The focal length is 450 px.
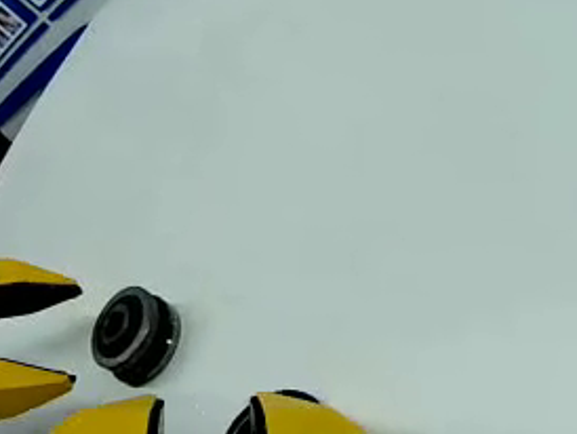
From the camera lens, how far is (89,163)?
36.9 centimetres

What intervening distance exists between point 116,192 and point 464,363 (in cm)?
25.9

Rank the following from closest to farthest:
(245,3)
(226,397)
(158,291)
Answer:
(226,397) → (158,291) → (245,3)

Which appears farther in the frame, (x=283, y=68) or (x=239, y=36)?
(x=239, y=36)

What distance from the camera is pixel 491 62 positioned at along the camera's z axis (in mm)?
172

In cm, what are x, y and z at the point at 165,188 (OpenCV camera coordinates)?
(-7.5, -1.7, 26.5)

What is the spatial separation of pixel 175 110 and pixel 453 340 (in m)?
0.264

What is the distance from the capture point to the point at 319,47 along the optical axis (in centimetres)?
25.6

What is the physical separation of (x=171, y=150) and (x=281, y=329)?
17.0cm

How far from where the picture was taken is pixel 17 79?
2.736m

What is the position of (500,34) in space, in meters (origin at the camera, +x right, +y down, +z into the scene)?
(0.100, -0.079, 0.176)

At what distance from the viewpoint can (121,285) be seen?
235 millimetres

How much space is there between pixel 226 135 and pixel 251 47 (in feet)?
0.295

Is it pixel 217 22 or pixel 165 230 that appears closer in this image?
pixel 165 230

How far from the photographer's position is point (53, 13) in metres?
2.302

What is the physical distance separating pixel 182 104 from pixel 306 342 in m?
0.226

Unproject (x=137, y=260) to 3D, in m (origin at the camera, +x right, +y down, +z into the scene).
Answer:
(-0.084, 0.025, 0.239)

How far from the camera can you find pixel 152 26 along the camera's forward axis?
1.667 feet

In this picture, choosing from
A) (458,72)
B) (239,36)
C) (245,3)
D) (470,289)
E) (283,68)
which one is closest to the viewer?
(470,289)

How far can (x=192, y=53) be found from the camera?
1.205 ft

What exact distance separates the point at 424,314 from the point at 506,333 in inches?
1.11

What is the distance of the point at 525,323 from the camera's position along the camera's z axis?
0.115 meters
